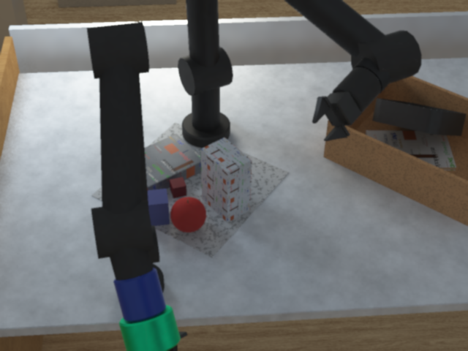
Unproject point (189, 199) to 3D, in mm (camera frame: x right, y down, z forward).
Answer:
(-102, 56, 1761)

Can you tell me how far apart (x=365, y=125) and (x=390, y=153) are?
0.840 ft

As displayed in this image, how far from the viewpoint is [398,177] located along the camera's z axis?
1.868 metres

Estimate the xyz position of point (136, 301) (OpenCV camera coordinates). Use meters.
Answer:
(-0.144, 0.186, 1.142)

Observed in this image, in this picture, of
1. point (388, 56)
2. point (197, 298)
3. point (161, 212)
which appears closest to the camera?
point (388, 56)

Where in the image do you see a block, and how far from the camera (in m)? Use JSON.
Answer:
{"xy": [159, 207], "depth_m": 1.765}

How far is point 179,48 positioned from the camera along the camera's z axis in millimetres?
2315

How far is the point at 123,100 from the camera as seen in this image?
3.734 ft

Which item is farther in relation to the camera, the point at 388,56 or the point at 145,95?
the point at 145,95

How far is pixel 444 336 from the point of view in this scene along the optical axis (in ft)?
8.067

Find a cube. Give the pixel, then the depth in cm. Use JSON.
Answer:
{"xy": [178, 187], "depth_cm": 185.2}

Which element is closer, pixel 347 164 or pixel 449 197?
pixel 449 197

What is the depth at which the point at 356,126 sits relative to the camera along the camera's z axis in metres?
2.066

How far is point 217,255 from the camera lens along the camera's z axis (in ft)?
5.715

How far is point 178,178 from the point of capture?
187.6 centimetres

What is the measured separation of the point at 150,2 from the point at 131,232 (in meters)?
2.954

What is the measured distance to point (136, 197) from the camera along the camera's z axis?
45.20 inches

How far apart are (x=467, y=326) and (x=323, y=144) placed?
0.892 m

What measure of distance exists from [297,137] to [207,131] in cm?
24.3
